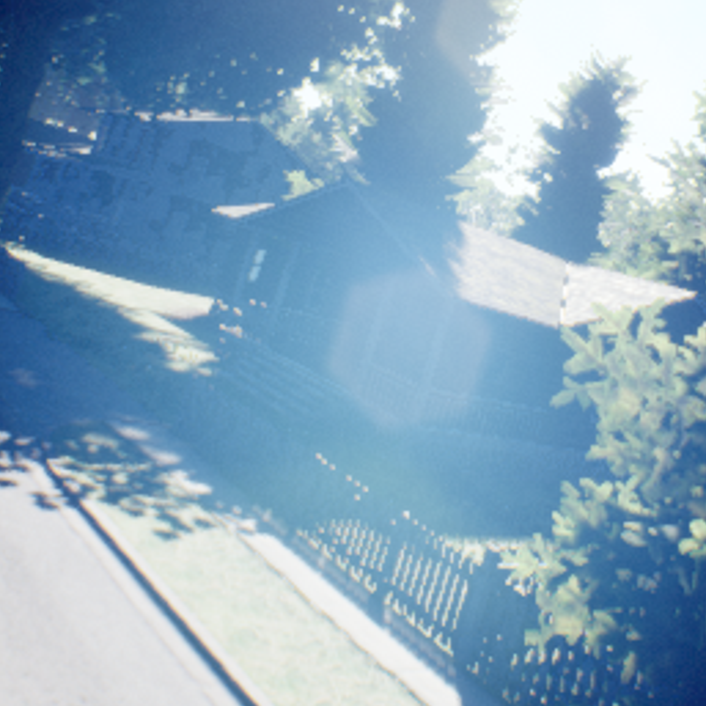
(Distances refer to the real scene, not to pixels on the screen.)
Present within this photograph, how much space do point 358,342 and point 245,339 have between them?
17.0ft

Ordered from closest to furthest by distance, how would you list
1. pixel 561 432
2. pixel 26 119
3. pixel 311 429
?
pixel 311 429 → pixel 561 432 → pixel 26 119

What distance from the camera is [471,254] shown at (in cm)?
2573

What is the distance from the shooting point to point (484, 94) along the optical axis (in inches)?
1383

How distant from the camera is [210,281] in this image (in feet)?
169

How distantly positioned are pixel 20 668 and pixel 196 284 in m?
42.8

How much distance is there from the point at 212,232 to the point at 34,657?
4624cm

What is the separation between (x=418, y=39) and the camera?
1327 inches

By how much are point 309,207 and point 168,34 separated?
1382 centimetres

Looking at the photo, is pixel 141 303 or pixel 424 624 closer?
pixel 424 624

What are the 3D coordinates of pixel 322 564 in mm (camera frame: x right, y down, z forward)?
(-369, 3103, 14921)

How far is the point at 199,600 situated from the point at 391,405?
11.7 meters

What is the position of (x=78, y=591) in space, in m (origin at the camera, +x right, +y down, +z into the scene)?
(-3.24, 2.70, 12.04)

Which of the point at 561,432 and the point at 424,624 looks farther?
the point at 561,432

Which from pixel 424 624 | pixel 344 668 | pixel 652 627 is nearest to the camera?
pixel 652 627

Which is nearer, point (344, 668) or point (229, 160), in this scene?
point (344, 668)

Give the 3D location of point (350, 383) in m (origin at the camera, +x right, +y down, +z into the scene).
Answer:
(0.04, 0.65, 27.12)

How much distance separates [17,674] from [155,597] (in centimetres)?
259

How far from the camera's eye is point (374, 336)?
80.6 ft

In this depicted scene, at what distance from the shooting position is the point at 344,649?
40.3ft

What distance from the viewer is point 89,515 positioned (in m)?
14.4

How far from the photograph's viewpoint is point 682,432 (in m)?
9.40

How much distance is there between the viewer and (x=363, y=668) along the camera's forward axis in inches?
469
